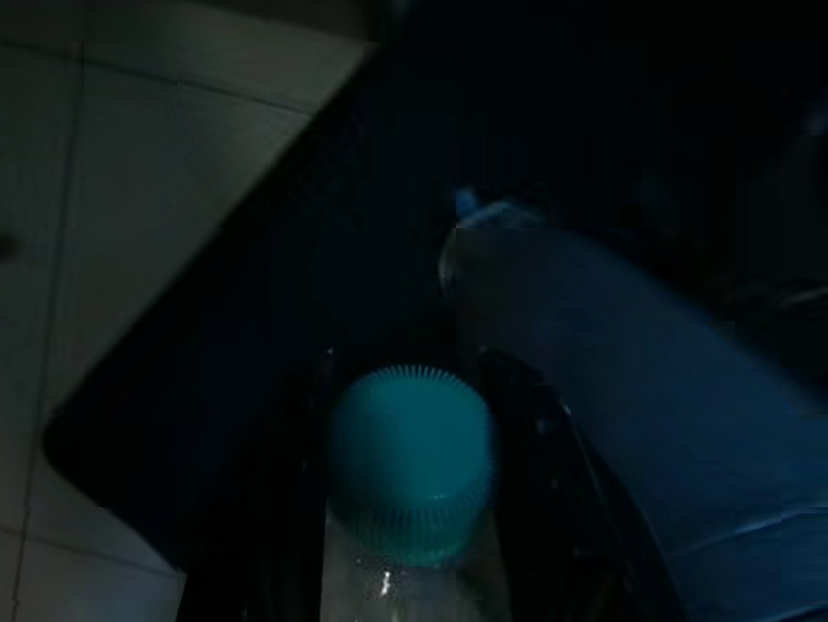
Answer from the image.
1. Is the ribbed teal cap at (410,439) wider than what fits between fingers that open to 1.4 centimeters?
Yes.
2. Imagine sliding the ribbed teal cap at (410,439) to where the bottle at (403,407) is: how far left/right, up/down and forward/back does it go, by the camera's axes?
Left 0.1 centimeters; up 0.4 centimeters; forward 0.3 centimeters.
